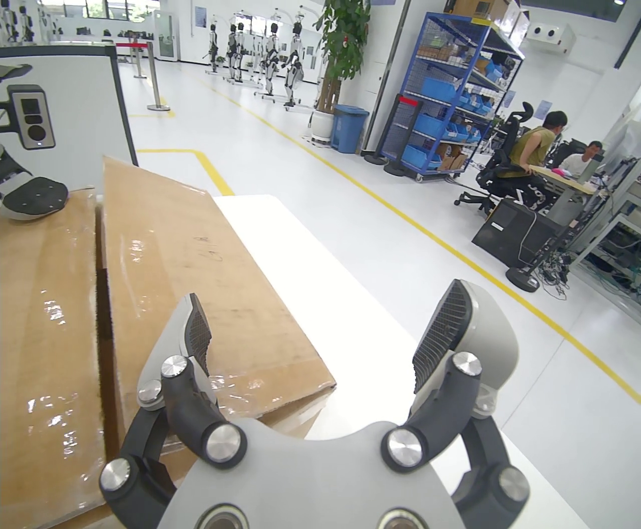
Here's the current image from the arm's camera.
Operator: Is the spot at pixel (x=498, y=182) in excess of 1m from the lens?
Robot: Yes
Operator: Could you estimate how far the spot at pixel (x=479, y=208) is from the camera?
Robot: 2.77m
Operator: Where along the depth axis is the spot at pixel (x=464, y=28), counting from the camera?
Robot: 2.40m
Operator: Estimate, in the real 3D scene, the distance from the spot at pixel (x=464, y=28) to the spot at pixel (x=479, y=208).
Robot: 2.00m
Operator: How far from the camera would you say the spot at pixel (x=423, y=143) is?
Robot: 3.16m
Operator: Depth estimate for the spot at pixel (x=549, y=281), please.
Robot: 1.83m
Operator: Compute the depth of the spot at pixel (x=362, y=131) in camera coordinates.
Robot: 3.35m
